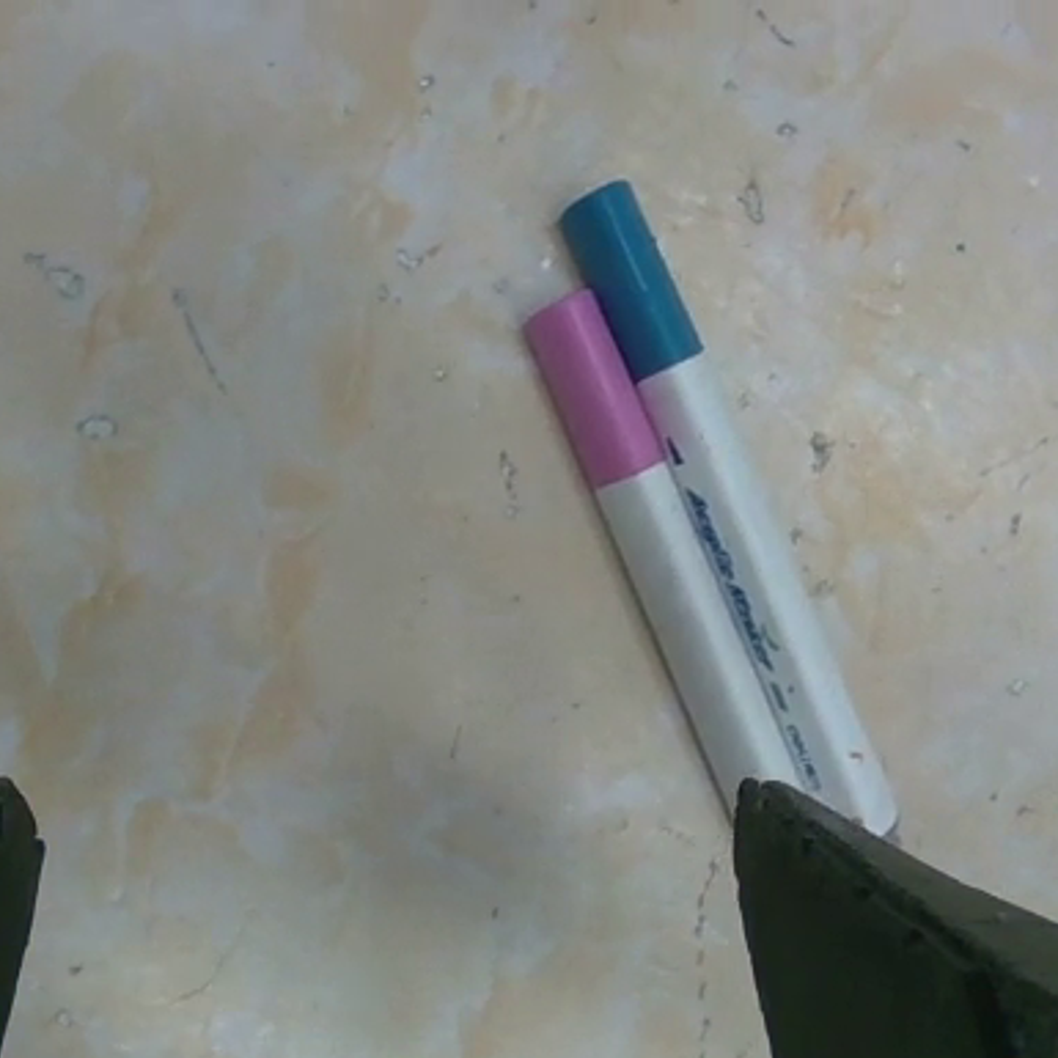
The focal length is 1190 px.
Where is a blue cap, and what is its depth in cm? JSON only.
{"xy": [611, 245], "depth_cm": 18.9}
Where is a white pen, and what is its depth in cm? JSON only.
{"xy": [732, 520], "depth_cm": 19.5}
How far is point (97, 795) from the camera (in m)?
0.204
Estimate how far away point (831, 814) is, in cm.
12.8
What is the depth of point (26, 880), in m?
0.144
